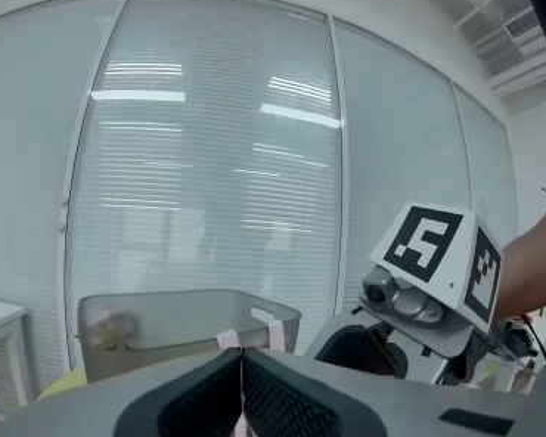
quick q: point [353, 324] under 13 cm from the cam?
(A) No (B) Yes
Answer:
A
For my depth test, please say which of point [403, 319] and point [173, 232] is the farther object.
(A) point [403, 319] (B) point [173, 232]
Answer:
B
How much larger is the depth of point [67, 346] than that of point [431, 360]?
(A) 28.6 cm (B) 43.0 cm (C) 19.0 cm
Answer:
B
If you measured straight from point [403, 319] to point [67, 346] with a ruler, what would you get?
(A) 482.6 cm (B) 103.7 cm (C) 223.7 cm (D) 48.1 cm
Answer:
B
